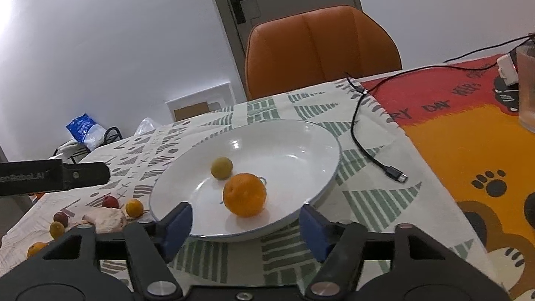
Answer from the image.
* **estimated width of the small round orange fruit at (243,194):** 4.1 cm
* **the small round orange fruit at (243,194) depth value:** 25.2 cm
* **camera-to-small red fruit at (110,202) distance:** 36.4 cm
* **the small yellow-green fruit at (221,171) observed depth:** 33.3 cm
